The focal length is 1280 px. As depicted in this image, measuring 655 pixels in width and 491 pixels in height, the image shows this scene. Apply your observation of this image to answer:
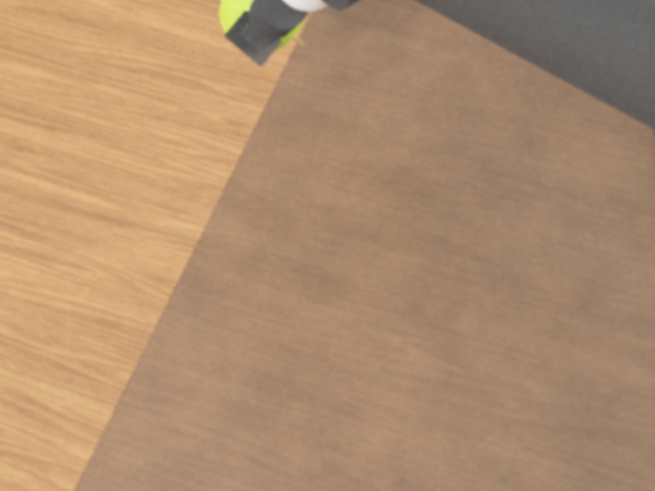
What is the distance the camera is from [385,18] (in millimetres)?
1233

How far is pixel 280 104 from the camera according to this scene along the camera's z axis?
1.197 meters

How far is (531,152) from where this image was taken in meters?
1.145

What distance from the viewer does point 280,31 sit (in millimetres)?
948

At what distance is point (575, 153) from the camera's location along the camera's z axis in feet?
3.740
